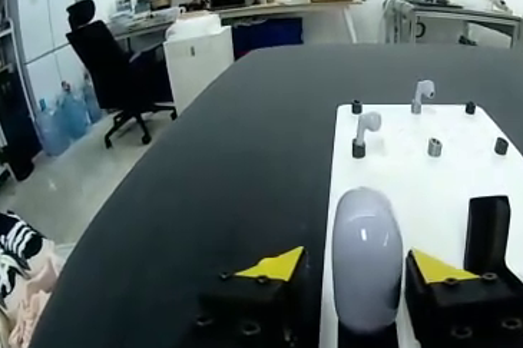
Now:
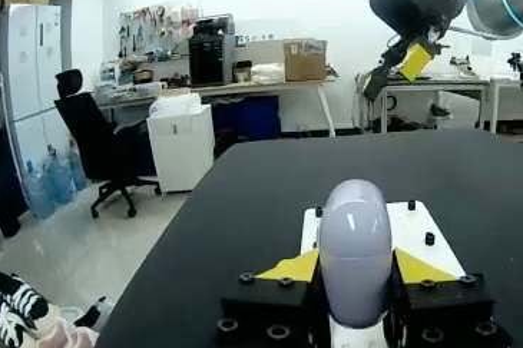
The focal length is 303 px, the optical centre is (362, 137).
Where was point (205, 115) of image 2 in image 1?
[225, 36]
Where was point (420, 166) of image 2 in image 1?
[469, 76]
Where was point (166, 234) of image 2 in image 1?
[163, 138]
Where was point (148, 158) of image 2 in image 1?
[164, 83]
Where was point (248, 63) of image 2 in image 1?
out of view
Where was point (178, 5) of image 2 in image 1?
out of view
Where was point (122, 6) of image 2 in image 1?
out of view
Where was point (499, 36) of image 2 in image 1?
out of view
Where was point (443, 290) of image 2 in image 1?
on the gripper
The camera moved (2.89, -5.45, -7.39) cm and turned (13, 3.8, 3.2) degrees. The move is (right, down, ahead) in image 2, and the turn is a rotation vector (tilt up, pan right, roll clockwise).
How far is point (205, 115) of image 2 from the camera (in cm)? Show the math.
In image 1: (225, 36)
Lens distortion: too large to triangulate
Depth: about 204.9 cm
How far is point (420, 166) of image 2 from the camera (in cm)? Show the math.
In image 1: (469, 76)
Lens distortion: too large to triangulate
Depth: about 55.3 cm
